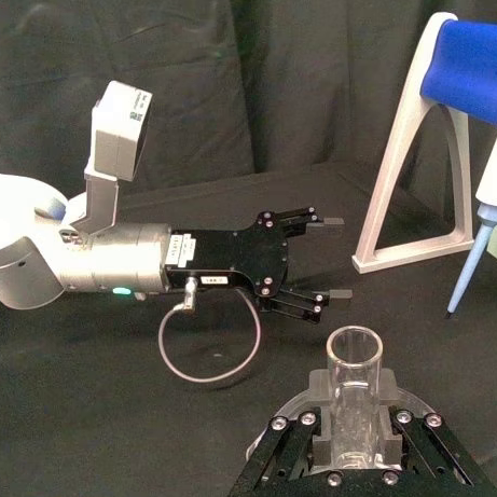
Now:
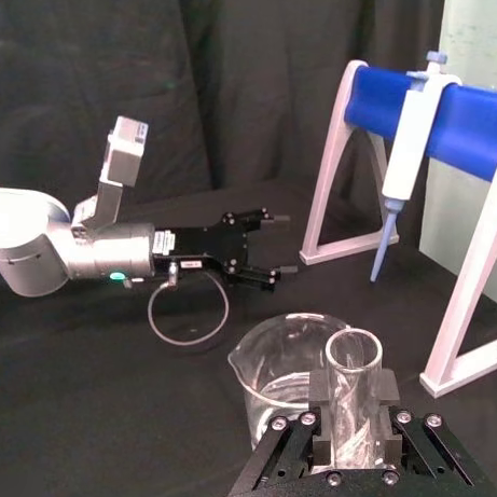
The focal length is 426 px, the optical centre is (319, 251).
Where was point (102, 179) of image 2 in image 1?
[89, 170]
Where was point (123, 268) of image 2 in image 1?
[127, 283]
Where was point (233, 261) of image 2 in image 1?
[268, 280]
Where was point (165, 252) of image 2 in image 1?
[181, 264]
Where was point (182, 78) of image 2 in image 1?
[223, 41]
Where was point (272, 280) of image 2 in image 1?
[317, 308]
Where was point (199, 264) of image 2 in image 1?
[225, 280]
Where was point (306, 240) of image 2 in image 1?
[361, 244]
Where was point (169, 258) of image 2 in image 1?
[186, 271]
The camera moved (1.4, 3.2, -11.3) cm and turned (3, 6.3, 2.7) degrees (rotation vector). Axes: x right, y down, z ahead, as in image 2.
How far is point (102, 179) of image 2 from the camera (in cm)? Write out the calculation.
Match in image 1: (89, 170)
Lens distortion: small
Corrected for the turn = (89, 170) rotated by (-3, -6.3, -2.7) degrees = (23, 201)
Shift in x = 23 - 102 = -79 px
Pixels from centre = 23 - 319 = -296 px
Depth = (focal length * move right - pixels from centre * move ahead) / shift = (426 * 1.4 - (-296) * (-11.3)) / (-79) = (596.4 - 3344.8) / (-79) = -2748.4 / (-79) = 34.8 cm
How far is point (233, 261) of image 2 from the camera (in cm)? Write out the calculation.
Match in image 1: (268, 280)
Lens distortion: small
Corrected for the turn = (268, 280) rotated by (-3, -6.3, -2.7) degrees = (221, 307)
Shift in y = 307 - 261 = 46 px
Pixels from centre = 307 - 251 = 56 px
Depth = (focal length * move down - pixels from centre * move ahead) / shift = (426 * 3.2 - 56 * (-11.3)) / 46 = (1363.2 - (-632.8)) / 46 = 1996 / 46 = 43.4 cm
